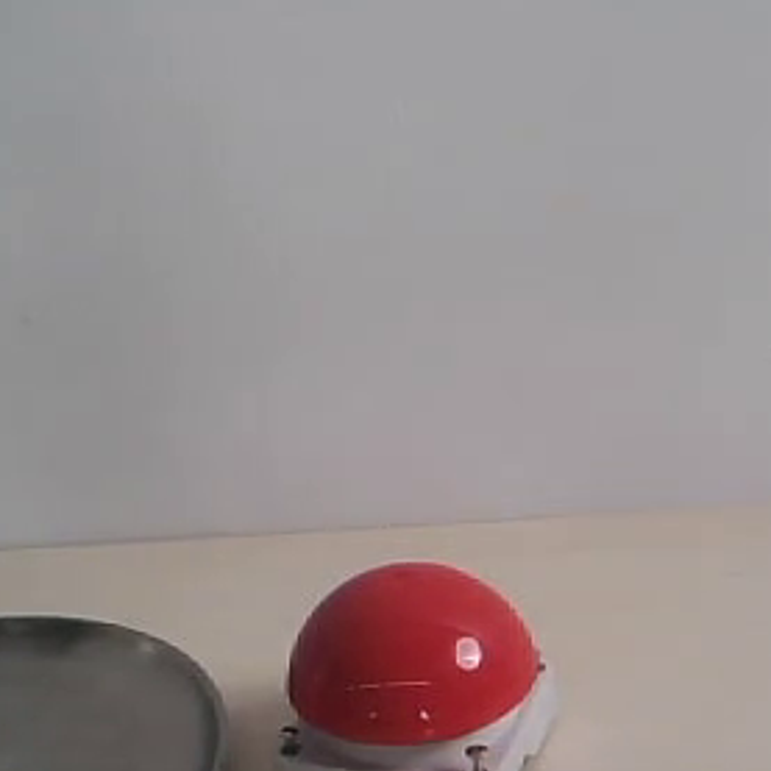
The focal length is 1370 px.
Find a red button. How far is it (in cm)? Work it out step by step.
Location: (416, 652)
Edges: (293, 654), (535, 654)
Size in pixels = 535 - 293 = 242 px
Real size ≈ 8.6 cm
Distance = focal length · real size / size in pixels = 1370 · 8.6 / 242 = 48.7 cm
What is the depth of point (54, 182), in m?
0.652
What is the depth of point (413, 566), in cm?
50.0
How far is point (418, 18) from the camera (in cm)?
59.9
